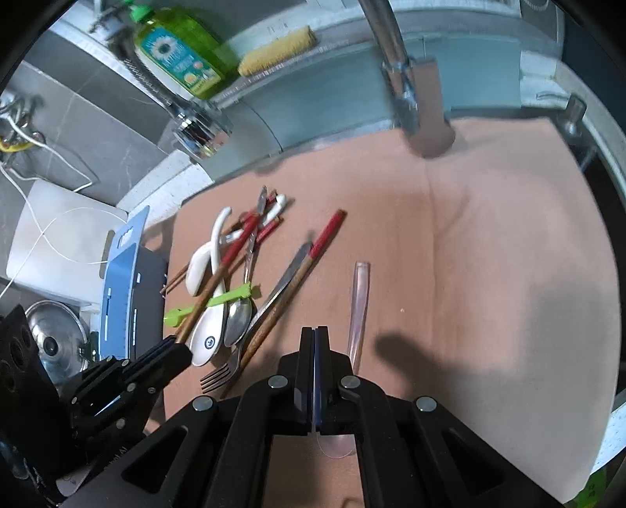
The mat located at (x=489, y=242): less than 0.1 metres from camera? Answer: No.
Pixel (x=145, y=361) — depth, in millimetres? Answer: Pixel (x=145, y=361) sits about 126 millimetres away.
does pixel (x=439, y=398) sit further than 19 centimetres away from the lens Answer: No.
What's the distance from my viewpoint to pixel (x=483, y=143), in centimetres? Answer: The camera is 16.1 centimetres from pixel (x=483, y=143).
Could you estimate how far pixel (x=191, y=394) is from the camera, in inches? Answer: 9.4 inches, roughly.
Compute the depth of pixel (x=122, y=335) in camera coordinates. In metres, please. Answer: Maybe 0.350 metres.
